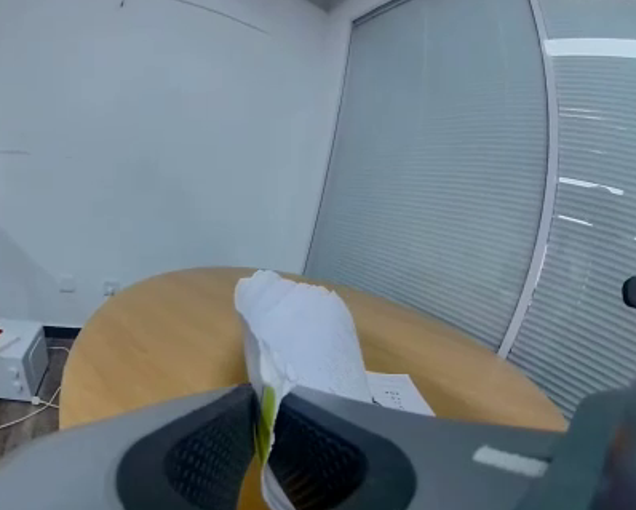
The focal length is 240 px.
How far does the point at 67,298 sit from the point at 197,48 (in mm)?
1680

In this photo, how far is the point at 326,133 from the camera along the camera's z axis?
1.47 meters

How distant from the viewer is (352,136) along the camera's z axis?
1.34 meters

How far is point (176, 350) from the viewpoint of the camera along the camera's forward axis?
0.888 ft

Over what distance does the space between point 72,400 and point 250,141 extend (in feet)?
5.13

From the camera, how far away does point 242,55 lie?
124.2cm

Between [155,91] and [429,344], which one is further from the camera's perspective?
[155,91]

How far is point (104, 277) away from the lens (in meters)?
1.01

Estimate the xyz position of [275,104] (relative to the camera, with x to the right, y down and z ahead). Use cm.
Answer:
(-24.0, -101.1, 146.6)

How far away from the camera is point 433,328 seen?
725mm

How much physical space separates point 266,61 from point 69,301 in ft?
6.44

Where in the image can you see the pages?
(296,328)

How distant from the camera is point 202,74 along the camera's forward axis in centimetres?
112.6

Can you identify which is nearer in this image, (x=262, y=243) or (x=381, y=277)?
(x=381, y=277)

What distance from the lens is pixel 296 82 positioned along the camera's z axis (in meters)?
1.52

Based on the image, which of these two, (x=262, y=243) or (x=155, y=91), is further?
(x=262, y=243)

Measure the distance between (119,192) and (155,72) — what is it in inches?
28.35

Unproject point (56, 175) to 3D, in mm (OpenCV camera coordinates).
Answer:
(-1290, -451, 746)
